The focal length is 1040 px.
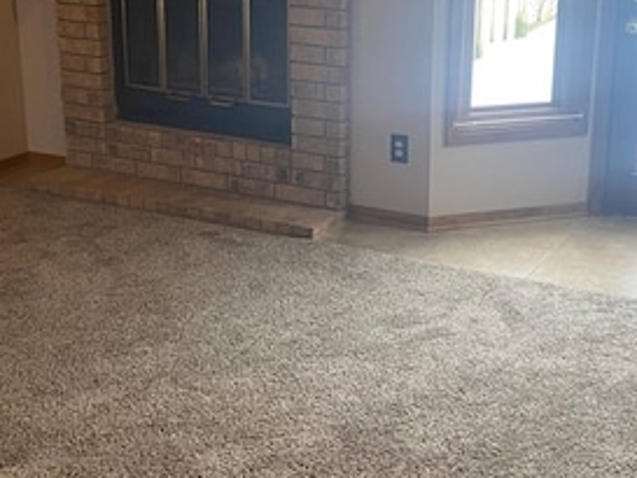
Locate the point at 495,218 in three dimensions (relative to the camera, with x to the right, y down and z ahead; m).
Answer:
(0.77, -0.09, 4.49)

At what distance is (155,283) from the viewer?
3.87 meters

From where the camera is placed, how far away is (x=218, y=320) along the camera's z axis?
11.7 feet

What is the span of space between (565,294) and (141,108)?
229cm

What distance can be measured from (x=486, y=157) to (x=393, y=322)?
116 centimetres

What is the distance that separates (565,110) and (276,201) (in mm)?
1323

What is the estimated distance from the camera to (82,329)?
3501mm

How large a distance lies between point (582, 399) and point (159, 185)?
2.49m

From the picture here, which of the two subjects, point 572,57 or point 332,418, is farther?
point 572,57

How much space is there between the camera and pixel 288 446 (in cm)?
280

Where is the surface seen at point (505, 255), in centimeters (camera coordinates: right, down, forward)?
(75, 6, 414)

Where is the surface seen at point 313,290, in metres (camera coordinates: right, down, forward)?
(-0.01, 0.18, 3.80)

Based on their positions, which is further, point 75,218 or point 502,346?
point 75,218

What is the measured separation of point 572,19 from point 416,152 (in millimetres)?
857

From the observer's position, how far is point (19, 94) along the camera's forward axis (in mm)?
5270

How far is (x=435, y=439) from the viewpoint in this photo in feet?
9.27

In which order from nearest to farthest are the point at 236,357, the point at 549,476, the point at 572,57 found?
1. the point at 549,476
2. the point at 236,357
3. the point at 572,57

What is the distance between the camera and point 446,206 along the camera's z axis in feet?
14.5

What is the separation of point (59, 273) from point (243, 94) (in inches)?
48.6

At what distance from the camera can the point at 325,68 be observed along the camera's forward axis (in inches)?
172

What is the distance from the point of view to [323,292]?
12.4 ft

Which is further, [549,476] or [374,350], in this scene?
[374,350]

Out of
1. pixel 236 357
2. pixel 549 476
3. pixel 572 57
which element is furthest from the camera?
pixel 572 57
